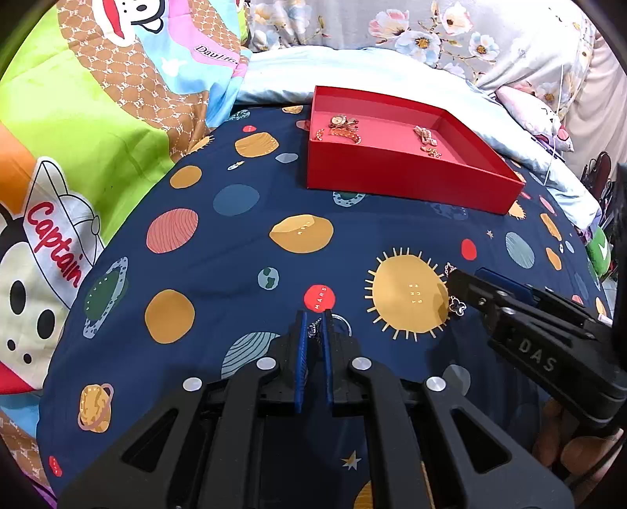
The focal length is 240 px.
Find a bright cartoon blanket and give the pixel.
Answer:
(78, 137)

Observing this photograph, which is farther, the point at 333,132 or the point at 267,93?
the point at 267,93

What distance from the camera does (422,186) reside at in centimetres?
20.4

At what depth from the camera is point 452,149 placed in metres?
0.321

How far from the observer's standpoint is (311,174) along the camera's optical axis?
201mm

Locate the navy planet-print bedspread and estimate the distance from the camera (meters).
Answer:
[234, 243], 0.171 meters

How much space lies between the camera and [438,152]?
30.4cm

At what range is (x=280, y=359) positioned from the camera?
8.5 cm

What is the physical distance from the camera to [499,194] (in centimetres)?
19.8

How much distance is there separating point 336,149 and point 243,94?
0.295 metres

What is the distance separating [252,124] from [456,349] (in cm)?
36.7

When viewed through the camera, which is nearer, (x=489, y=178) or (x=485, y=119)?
(x=489, y=178)

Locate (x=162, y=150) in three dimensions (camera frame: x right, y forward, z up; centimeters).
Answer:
(-18.1, 22.9, 12.5)

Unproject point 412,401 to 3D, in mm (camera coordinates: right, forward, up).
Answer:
(32, 63, -48)

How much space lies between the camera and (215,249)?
16.6 centimetres

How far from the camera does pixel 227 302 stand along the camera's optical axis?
14.1 centimetres

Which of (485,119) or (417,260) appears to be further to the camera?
(485,119)

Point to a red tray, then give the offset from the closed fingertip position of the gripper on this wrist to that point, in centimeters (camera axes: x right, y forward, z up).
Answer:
(407, 183), offset (8.6, 7.2, 10.0)

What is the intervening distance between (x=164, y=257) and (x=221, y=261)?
0.160 ft

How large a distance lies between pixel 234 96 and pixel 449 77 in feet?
3.468
